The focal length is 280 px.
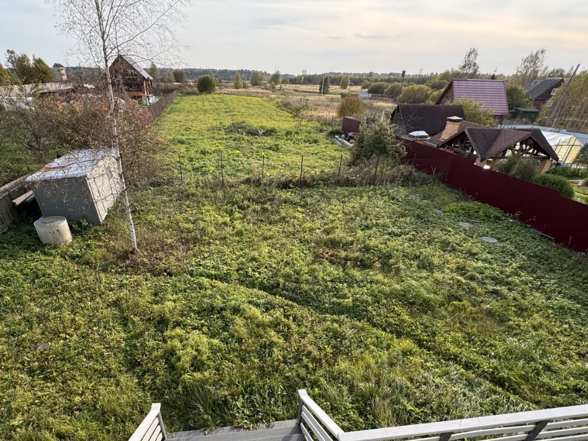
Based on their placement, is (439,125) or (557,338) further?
(439,125)

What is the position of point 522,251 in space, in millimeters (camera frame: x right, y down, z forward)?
(6369, 886, 8748)

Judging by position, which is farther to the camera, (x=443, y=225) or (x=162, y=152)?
(x=162, y=152)

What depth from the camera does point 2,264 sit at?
18.5ft

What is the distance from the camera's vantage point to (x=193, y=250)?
23.4 feet

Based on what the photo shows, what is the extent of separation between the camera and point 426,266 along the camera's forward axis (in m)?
7.53

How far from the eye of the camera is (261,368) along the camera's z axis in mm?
4416

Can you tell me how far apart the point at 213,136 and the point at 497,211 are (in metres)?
16.7

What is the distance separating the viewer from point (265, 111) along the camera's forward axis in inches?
1304

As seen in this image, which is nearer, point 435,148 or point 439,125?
point 435,148

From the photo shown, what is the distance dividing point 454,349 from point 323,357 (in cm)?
233

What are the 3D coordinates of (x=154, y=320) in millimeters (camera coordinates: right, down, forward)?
(-2696, 1900, 4973)

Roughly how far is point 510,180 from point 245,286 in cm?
1065

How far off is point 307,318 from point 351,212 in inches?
214

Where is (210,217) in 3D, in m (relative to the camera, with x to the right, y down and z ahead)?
(-2.82, -0.12, 8.87)

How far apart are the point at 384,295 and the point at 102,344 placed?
18.2 ft

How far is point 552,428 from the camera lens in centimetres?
326

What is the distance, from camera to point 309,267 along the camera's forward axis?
688cm

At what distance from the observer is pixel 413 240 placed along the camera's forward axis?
8.74 m

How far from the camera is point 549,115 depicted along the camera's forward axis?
39930 millimetres

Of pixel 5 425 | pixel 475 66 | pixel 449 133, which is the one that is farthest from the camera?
pixel 475 66

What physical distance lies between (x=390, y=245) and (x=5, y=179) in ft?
46.2

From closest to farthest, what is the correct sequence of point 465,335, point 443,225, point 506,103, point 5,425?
1. point 5,425
2. point 465,335
3. point 443,225
4. point 506,103
